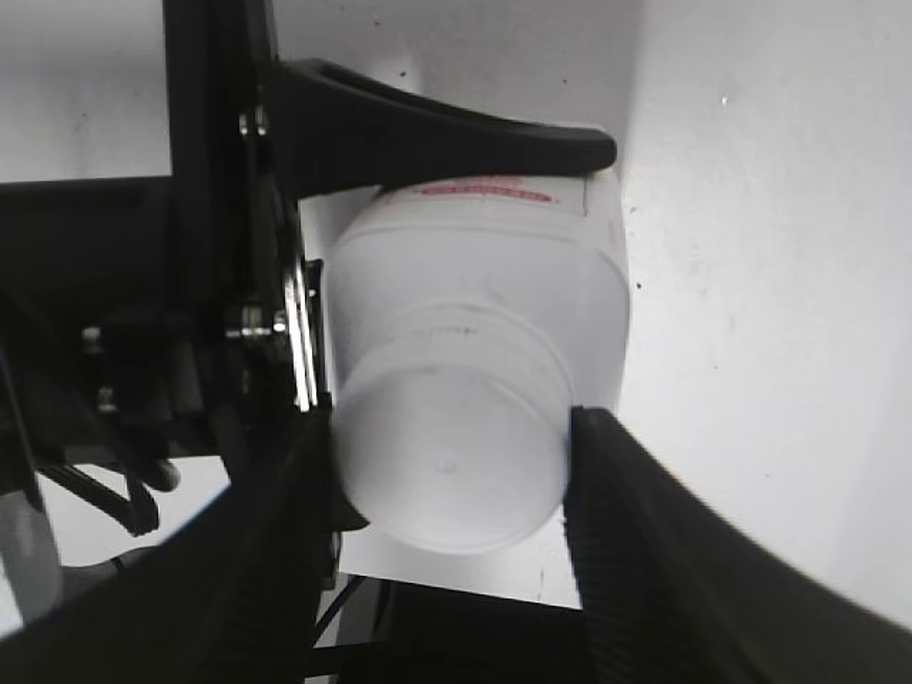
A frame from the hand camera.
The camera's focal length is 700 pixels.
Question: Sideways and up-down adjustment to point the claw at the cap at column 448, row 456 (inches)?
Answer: 0.0 inches to the left and 0.4 inches up

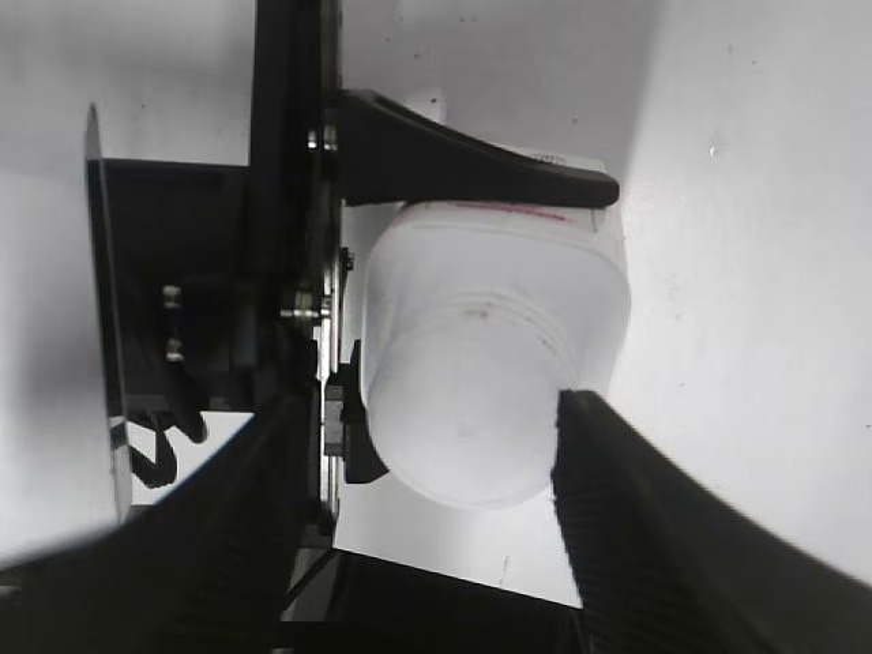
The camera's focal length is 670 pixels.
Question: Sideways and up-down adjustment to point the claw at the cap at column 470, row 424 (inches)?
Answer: 0.3 inches to the right and 0.1 inches up

